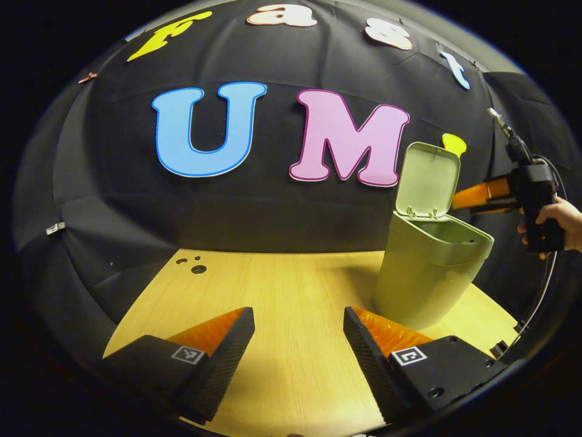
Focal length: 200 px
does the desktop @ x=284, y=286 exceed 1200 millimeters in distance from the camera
No
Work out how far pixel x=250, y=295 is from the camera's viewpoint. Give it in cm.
48.0
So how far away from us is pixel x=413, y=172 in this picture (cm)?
37.5
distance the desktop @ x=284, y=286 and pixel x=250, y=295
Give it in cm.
10.2
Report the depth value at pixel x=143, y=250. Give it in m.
0.603
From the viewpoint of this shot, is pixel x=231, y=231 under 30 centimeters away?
No
